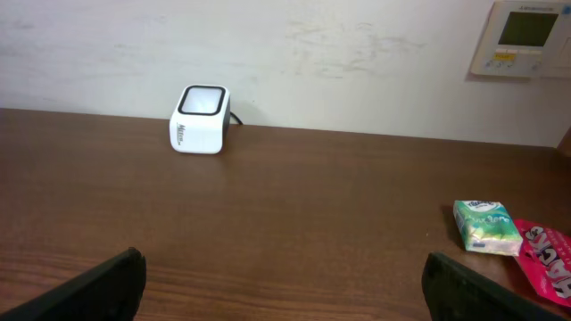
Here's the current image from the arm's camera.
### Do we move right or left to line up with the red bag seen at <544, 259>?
right

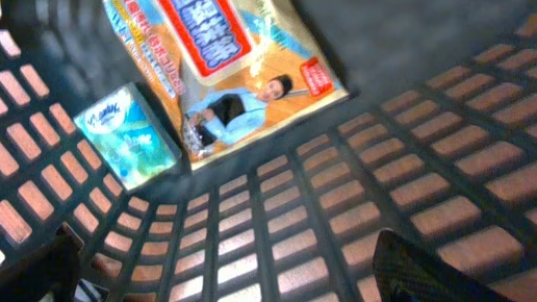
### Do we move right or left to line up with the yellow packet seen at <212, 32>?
left

